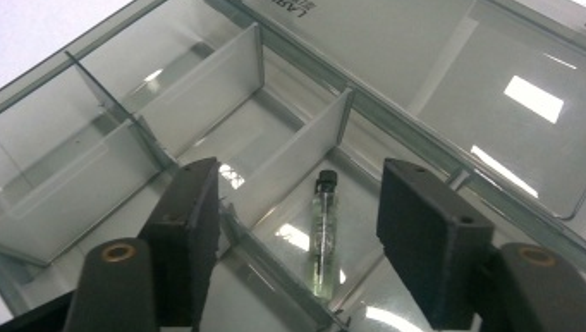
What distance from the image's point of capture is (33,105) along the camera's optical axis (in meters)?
0.144

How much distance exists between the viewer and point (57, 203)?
12.7 cm

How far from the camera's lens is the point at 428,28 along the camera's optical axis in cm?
20.7

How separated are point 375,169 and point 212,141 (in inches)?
2.98

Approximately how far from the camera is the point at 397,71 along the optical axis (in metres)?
0.194

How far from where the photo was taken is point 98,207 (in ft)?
0.480

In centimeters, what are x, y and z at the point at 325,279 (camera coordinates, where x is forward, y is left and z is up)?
(14.7, -1.3, -4.4)

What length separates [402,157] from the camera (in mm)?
173

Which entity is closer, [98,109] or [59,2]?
[98,109]

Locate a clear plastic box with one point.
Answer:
[4,140]

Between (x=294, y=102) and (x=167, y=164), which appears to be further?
(x=294, y=102)

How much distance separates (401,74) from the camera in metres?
0.193

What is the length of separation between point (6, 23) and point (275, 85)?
16.5cm

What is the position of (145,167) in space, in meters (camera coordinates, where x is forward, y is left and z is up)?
(0.153, 0.062, -0.001)

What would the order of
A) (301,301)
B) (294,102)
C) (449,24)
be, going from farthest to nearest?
(449,24) → (294,102) → (301,301)

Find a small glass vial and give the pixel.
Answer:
(323,229)

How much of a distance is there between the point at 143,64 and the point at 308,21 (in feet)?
0.299

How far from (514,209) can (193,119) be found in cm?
12.4

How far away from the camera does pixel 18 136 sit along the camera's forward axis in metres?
0.150
